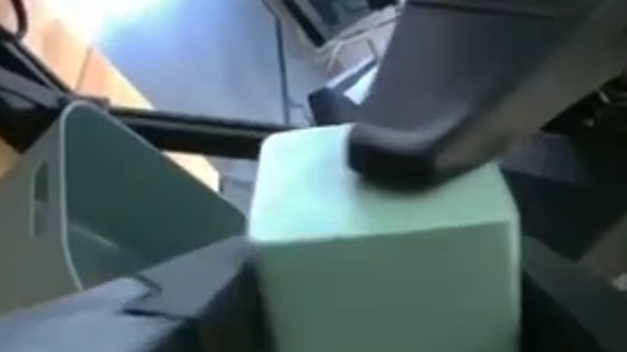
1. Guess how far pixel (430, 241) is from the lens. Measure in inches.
3
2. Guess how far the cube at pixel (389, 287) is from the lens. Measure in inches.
3
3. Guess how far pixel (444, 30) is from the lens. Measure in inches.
4
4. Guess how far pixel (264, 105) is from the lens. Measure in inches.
140
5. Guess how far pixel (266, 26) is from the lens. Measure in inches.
169
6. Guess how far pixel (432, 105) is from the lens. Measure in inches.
4
